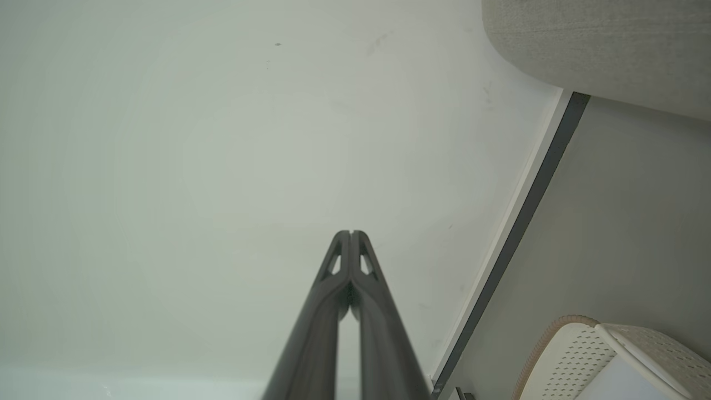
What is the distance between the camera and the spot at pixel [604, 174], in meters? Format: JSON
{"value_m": 0.491}
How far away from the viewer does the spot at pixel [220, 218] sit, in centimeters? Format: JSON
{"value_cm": 60.7}
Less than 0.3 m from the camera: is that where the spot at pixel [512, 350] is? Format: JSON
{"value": false}
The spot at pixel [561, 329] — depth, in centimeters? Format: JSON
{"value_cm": 37.8}
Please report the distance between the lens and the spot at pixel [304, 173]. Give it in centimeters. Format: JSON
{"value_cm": 56.1}
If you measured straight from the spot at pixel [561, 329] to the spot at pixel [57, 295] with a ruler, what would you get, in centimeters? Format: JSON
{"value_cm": 113.3}
